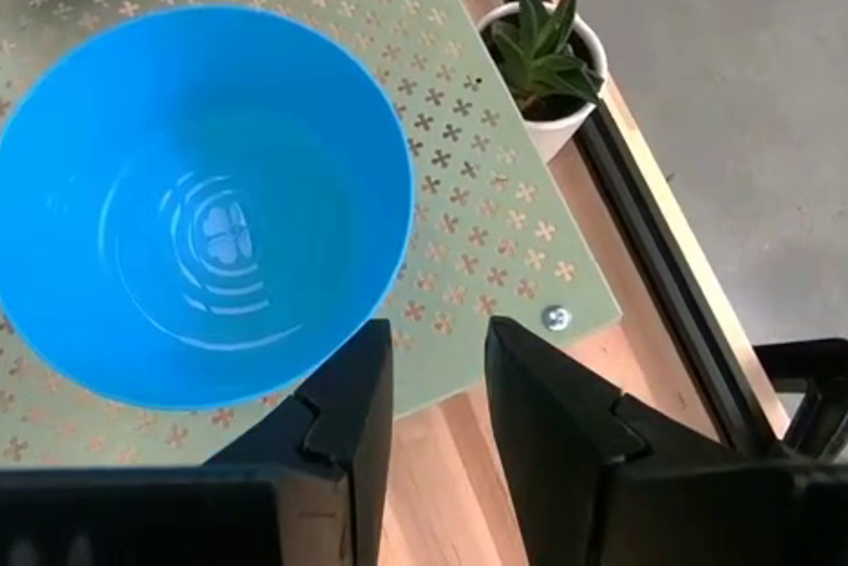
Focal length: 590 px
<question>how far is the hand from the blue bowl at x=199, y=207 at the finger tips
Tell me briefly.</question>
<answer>Measured at the fingertips, my distance to the blue bowl at x=199, y=207 is 12.9 cm.</answer>
